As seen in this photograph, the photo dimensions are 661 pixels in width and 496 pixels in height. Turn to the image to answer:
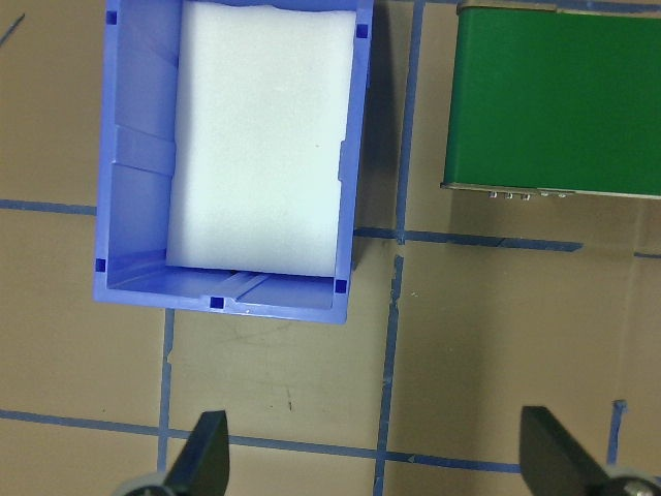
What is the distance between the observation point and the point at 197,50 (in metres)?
0.463

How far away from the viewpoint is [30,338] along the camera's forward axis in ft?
1.753

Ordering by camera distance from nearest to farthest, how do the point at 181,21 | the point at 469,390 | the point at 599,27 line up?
the point at 599,27 → the point at 181,21 → the point at 469,390

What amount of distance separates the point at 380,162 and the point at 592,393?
1.055 feet

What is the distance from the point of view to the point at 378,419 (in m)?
0.510

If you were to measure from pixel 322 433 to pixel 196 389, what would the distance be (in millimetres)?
146

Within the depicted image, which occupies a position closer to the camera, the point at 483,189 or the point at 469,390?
the point at 483,189

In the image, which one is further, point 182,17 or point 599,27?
point 182,17

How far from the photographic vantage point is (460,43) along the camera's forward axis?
415 mm

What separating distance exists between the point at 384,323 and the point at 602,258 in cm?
22.8

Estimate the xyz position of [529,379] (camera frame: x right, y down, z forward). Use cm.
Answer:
(20.1, 13.6, 49.4)

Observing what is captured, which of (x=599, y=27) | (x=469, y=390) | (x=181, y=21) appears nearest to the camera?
(x=599, y=27)

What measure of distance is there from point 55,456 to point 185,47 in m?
0.473

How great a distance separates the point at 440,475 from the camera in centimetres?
50.9

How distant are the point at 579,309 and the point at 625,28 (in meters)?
0.261

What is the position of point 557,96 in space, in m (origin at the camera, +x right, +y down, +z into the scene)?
(0.189, -0.129, 0.406)

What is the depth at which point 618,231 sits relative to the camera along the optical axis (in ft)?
1.565

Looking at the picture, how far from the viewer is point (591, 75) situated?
40.3 centimetres

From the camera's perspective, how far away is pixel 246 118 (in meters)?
0.465

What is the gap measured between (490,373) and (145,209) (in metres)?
0.376

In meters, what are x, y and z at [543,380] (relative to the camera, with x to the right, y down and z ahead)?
(0.216, 0.137, 0.493)

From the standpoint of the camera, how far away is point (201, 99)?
46.6 centimetres

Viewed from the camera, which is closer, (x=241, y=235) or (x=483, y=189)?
(x=483, y=189)
